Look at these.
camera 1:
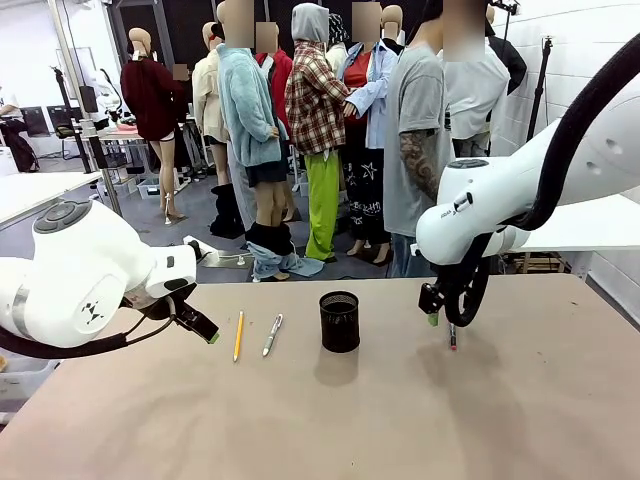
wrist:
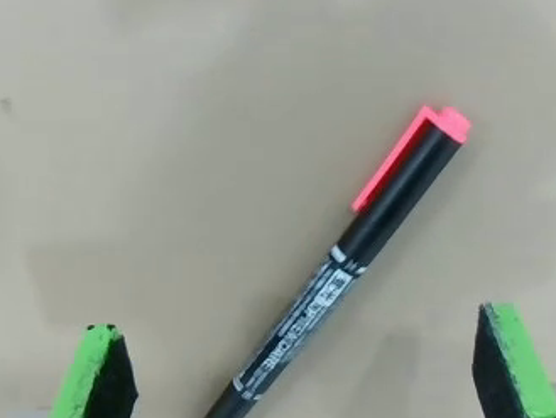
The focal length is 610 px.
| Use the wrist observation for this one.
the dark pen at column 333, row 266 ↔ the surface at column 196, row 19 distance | 7.3 cm. |
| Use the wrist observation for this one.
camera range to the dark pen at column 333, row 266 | 16.2 cm. |
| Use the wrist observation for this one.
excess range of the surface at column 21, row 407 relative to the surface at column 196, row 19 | 4.4 cm. |
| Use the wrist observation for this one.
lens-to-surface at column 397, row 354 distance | 18.4 cm. |
